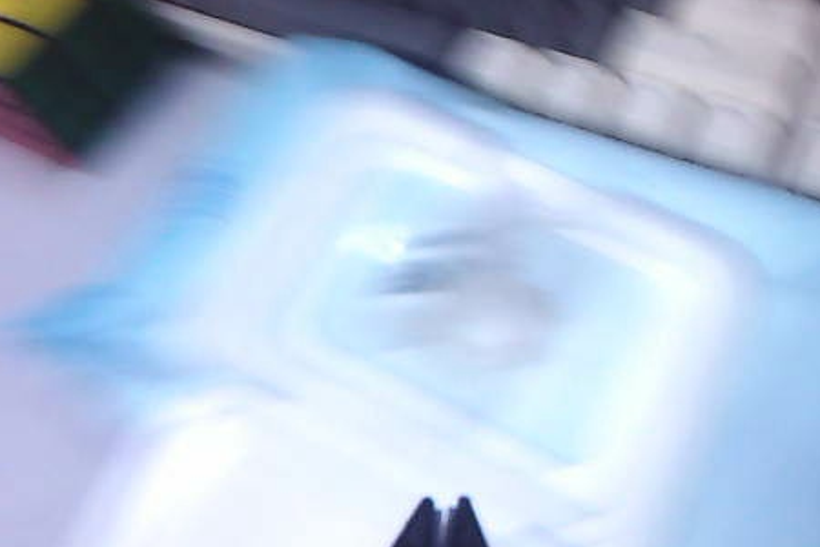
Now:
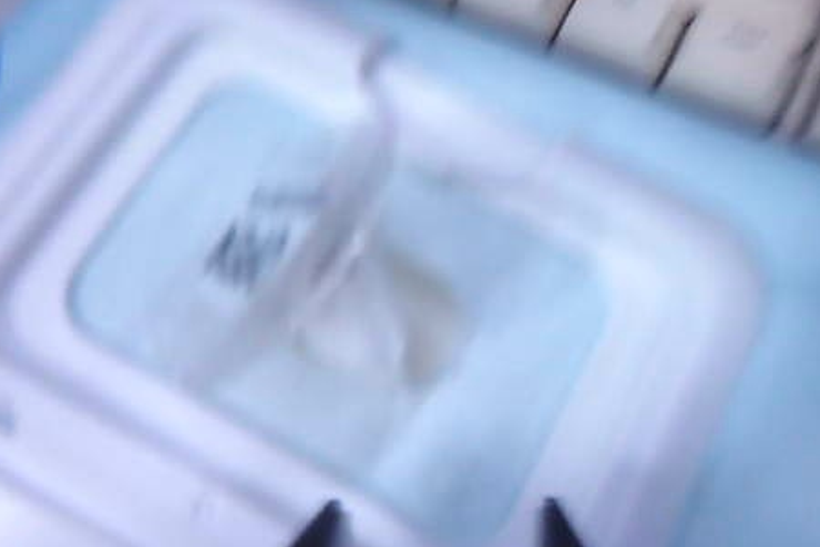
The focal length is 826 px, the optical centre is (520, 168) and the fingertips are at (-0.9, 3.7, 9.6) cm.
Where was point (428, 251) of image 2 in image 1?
[528, 277]
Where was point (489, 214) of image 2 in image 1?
[572, 244]
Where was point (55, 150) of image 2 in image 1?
[269, 226]
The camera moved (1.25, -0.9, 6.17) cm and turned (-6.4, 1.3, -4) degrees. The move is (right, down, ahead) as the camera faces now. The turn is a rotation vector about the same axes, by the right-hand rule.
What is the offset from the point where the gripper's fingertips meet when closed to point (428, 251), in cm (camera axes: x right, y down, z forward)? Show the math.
In image 1: (528, 277)
Lens distortion: small
Corrected for the turn = (528, 277) rotated by (6.4, -1.3, 4) degrees = (505, 184)
Disparity in x = 505 - 428 = 77 px
Pixels from centre = 505 - 520 = -15 px
Depth = (focal length × move right - pixels from centre × move ahead) / disparity = (826 × 1.25 - (-15) × 6.17) / 77 = (1032.5 - (-92.55)) / 77 = 1125.05 / 77 = 14.6 cm
Right of the camera = (x - centre x) × depth / focal length = (428 - 520) × 14.6 / 826 = -1.6 cm
Down from the camera = (y - centre y) × depth / focal length = (251 - 168) × 14.6 / 826 = 1.5 cm
From the fingertips = (right, down, depth) - fingertips = (-1.6, 1.5, 14.6) - (-0.9, 3.7, 9.6) = (-0.7, -2.2, 5.0) cm
Would closing now pinch that exact spot? no
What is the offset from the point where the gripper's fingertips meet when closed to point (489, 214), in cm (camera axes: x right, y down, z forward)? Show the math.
In image 1: (572, 244)
Lens distortion: small
Corrected for the turn = (572, 244) rotated by (6.4, -1.3, 4) degrees = (551, 154)
Disparity in x = 551 - 489 = 62 px
Pixels from centre = 551 - 520 = 31 px
Depth = (focal length × move right - pixels from centre × move ahead) / disparity = (826 × 1.25 - 31 × 6.17) / 62 = (1032.5 - 191.27) / 62 = 841.23 / 62 = 13.6 cm
Right of the camera = (x - centre x) × depth / focal length = (489 - 520) × 13.6 / 826 = -0.5 cm
Down from the camera = (y - centre y) × depth / focal length = (214 - 168) × 13.6 / 826 = 0.8 cm
From the fingertips = (right, down, depth) - fingertips = (-0.5, 0.8, 13.6) - (-0.9, 3.7, 9.6) = (0.4, -2.9, 4.0) cm
Would closing now pinch that exact spot? no
